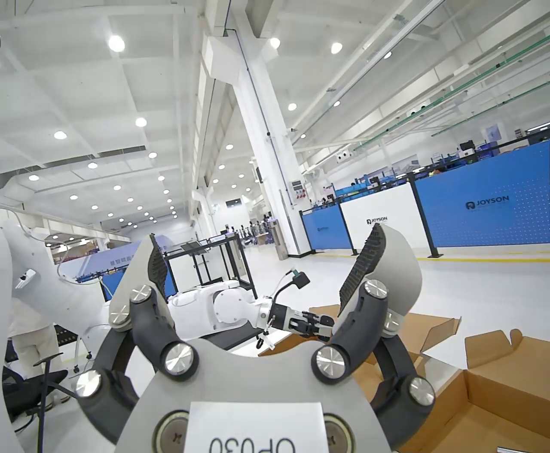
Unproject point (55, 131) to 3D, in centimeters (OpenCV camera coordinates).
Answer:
(-390.2, -170.7, 363.0)

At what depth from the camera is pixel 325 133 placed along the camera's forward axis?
6.33 m

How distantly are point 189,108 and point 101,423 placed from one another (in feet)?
17.71

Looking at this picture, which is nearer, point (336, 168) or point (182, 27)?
point (182, 27)

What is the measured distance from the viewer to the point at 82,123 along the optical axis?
3764 millimetres

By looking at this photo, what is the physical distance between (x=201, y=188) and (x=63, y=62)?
12.581 ft

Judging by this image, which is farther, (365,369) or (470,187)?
(470,187)

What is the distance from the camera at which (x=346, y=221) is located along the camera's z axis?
12.936 ft

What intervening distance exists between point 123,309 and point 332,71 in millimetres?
6103

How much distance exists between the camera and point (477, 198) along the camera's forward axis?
2210 millimetres

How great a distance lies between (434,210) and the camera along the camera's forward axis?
2672 millimetres

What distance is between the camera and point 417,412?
0.07 m

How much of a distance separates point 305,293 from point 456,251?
6.704 feet

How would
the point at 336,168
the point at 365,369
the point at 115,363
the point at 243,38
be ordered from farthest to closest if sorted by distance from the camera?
the point at 336,168
the point at 243,38
the point at 365,369
the point at 115,363

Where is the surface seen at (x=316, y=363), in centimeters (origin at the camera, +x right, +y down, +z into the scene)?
(1.4, 4.1, 6.0)

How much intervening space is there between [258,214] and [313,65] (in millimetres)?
3761

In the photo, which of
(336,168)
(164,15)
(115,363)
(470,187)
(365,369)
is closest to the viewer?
(115,363)

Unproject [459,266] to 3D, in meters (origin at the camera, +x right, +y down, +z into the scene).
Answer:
(2.107, 0.468, 2.175)

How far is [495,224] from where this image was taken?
2122 mm

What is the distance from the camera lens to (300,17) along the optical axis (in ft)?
11.11

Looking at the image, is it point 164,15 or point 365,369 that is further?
point 164,15

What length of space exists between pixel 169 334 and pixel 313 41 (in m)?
5.36

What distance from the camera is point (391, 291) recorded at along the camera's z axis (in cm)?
8.4
